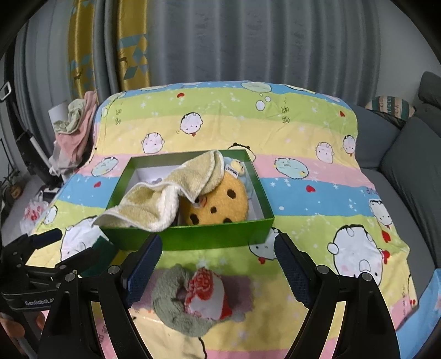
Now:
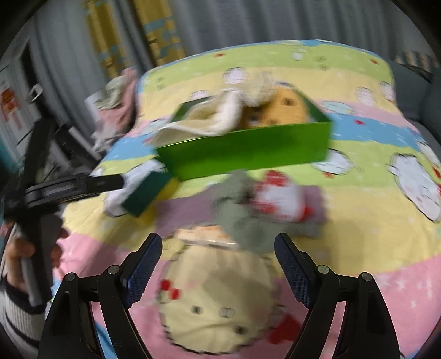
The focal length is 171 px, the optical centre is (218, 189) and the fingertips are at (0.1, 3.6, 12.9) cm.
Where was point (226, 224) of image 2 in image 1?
[164, 318]
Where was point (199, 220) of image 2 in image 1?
[143, 304]
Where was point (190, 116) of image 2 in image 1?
[134, 195]
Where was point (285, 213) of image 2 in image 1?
[210, 316]
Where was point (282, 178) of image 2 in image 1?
[208, 290]
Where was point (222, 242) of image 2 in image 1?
[163, 324]
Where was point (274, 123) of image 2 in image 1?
[215, 211]
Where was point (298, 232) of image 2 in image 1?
[225, 320]
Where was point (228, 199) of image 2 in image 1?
[165, 297]
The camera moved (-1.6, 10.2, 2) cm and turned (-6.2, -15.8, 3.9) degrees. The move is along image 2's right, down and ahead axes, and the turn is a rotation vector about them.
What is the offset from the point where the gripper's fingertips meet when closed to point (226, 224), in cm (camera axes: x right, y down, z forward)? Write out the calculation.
Same point in image 1: (164, 318)
Lens distortion: too large to triangulate
Depth ≈ 15.9 cm
Right of the camera ≈ 0.7 cm
Down from the camera ≈ 3.4 cm
From the fingertips = (right, down, depth) − fingertips = (0.7, 3.4, 15.9) − (0.1, 3.6, 12.9) = (0.6, -0.2, 3.0) cm
Between the fingers? no
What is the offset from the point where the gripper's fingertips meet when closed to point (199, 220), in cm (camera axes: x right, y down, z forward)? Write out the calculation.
Same point in image 1: (143, 304)
Lens distortion: too large to triangulate
Depth ≈ 18.5 cm
Right of the camera = (x − centre x) × depth / focal length = (199 − 218) × 18.5 / 171 = -2.1 cm
Down from the camera = (y − centre y) × depth / focal length = (220 − 189) × 18.5 / 171 = 3.4 cm
From the fingertips = (right, down, depth) − fingertips = (-2.1, 3.4, 18.5) − (0.1, 3.6, 12.9) = (-2.2, -0.2, 5.6) cm
Between the fingers? no
